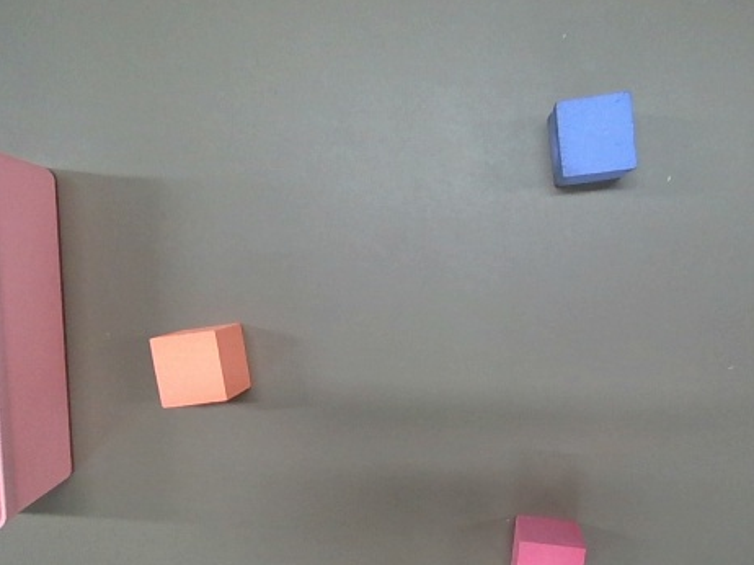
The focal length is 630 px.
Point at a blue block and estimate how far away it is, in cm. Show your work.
Pixel: (591, 128)
Endpoints: (588, 96), (597, 181)
Size in the image = sqrt((597 - 588)^2 + (181 - 96)^2) = 85 px
Physical size: about 6.4 cm
Distance = focal length * physical size / size in the image = 630 * 6.4 / 85 = 47.4 cm
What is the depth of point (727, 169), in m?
0.548
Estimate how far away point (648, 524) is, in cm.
60.5
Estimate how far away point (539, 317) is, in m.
0.579
